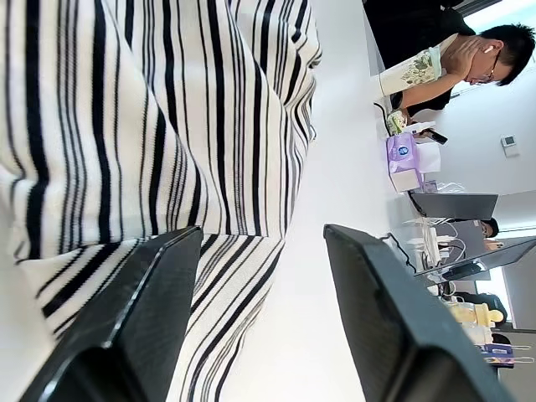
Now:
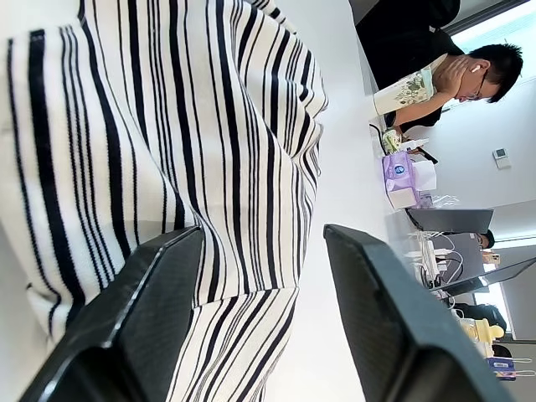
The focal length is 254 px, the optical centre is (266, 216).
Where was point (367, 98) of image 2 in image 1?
[373, 78]
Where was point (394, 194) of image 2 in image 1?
[396, 176]
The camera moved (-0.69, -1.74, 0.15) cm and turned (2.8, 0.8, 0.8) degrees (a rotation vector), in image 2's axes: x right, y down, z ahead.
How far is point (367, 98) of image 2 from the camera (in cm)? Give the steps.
Match in image 1: (373, 78)
Lens distortion: small
With the camera's turn undone = (373, 78) rotated by (-2.8, -0.8, -0.8) degrees = (364, 93)
Disparity in y = 93 - 98 = -5 px, too small to triangulate
Depth ≈ 68.3 cm
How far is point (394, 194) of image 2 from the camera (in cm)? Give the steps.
Match in image 1: (396, 176)
Lens distortion: small
With the camera's turn undone = (396, 176) rotated by (-2.8, -0.8, -0.8) degrees = (390, 187)
Disparity in y = 187 - 194 = -7 px, too small to triangulate
Depth ≈ 66.5 cm
